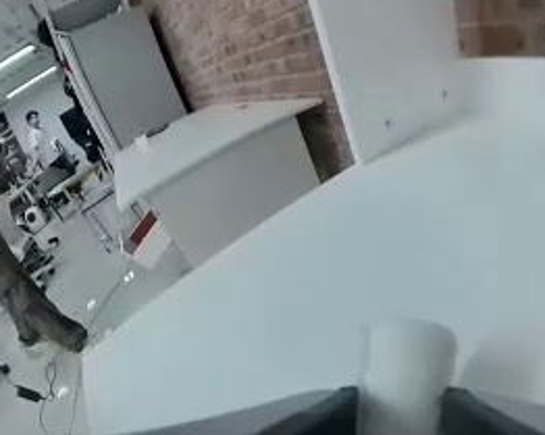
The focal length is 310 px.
Which is at less depth: the small white plastic cylinder at (406, 359) or pixel (256, 5)? The small white plastic cylinder at (406, 359).
Say the depth of pixel (150, 107). No need to be exact. Write numbers in words. Two thousand one hundred five millimetres.
Depth estimate for pixel (539, 182), please. No need to be exact. Write numbers in words. Two hundred eleven millimetres.
What is the distance between pixel (518, 379) and the small white plastic cylinder at (406, 359), measured point to point? No need to be exact. Write numbers in words. Eighty-six millimetres.
